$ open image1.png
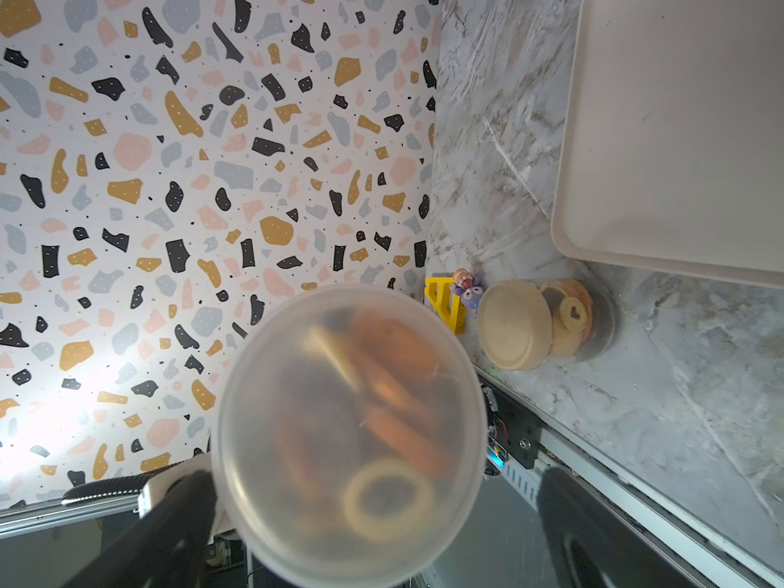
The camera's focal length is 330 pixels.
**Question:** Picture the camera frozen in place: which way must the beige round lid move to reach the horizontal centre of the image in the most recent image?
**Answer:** Left

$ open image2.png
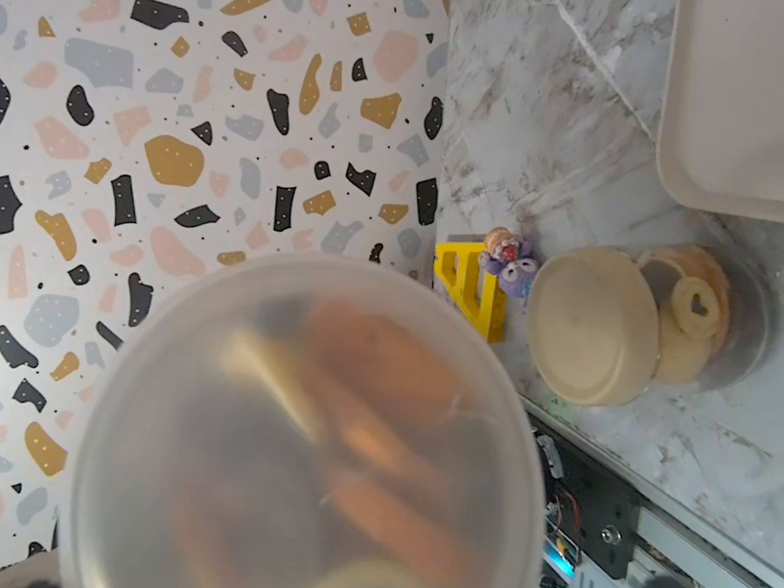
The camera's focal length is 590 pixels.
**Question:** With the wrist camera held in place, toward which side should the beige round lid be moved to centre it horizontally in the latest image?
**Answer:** Left

